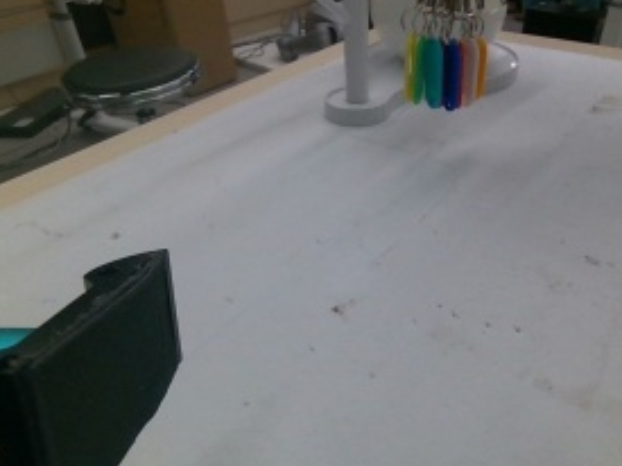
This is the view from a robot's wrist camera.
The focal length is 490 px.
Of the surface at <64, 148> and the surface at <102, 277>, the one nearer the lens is the surface at <102, 277>.
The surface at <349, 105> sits 43 cm from the camera.
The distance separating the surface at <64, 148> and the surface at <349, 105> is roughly 173 cm.
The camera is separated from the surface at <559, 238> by 28 cm.
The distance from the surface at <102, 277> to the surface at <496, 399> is 18 cm.
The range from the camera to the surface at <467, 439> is 19 cm.
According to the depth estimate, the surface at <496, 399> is 20 cm from the camera.
